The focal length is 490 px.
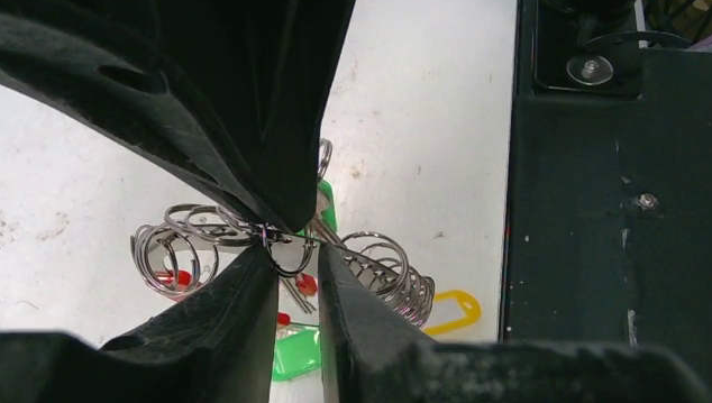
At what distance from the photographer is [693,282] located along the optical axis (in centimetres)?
28.6

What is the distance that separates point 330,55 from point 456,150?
24.2 cm

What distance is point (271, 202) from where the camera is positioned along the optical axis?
0.347 feet

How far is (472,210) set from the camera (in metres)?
0.317

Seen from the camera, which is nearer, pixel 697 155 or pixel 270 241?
pixel 270 241

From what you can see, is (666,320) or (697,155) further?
(697,155)

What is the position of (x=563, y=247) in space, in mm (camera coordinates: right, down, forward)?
(122, 27, 301)

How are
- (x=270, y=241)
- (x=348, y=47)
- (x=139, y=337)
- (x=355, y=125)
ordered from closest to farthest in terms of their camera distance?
(x=139, y=337) < (x=270, y=241) < (x=355, y=125) < (x=348, y=47)

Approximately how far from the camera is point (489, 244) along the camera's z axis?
0.999 feet

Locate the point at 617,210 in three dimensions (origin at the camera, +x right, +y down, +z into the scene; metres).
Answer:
(0.158, 0.005, 0.311)

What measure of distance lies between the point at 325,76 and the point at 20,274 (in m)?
0.307

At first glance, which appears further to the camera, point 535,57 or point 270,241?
point 535,57

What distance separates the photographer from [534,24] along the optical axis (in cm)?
39.5

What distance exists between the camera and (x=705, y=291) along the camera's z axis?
0.283 m

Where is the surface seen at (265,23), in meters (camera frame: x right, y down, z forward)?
(-0.016, -0.032, 0.085)

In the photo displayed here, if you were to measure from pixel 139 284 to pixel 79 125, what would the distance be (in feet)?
0.528

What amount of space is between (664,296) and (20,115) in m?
0.483

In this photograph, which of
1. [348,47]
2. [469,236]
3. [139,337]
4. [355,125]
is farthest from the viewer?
[348,47]

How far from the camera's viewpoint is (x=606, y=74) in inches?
14.10

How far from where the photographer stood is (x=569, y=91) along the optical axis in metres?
0.355

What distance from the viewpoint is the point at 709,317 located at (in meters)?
0.276

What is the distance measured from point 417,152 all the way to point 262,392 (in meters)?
0.250

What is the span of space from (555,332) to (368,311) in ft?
0.719
